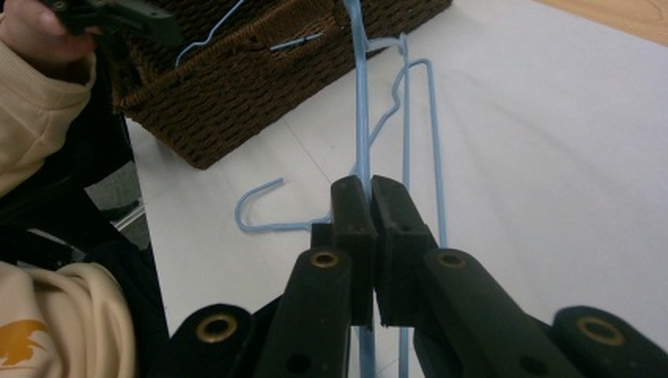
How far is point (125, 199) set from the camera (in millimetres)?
1460

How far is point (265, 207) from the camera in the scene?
1.144 feet

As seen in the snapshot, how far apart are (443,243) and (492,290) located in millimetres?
213

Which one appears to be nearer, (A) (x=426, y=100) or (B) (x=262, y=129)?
(A) (x=426, y=100)

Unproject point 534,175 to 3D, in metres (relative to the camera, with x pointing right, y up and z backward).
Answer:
(0.160, 0.010, -0.270)

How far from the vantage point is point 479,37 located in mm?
371

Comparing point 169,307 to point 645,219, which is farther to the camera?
point 169,307

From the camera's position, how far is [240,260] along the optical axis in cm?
32.5

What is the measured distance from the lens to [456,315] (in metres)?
0.057

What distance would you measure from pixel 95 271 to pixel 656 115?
0.589 meters

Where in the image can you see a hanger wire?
(363, 95)

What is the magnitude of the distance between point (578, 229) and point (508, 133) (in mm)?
99

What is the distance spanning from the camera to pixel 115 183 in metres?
1.554

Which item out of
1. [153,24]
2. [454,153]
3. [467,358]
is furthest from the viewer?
[454,153]

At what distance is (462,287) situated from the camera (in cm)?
6.3

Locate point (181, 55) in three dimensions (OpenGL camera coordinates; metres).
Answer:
(-0.240, 0.211, -0.541)

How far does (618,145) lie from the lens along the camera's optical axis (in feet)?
0.853

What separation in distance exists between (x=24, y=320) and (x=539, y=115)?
528 millimetres
